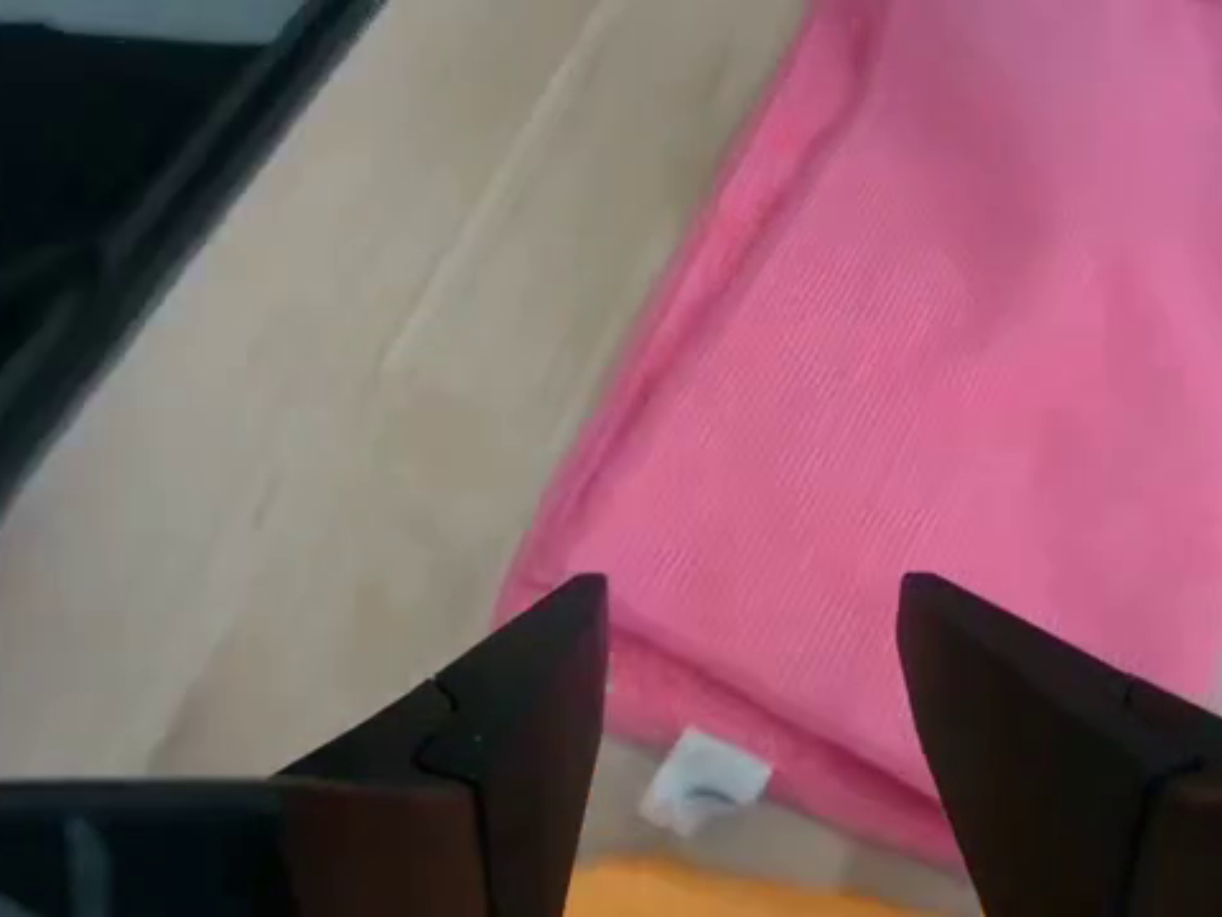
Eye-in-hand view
What would you say the width of the small white tag is in mm?
18 millimetres.
Which is nearer to us in this shot, the small white tag or the pink towel?
The small white tag.
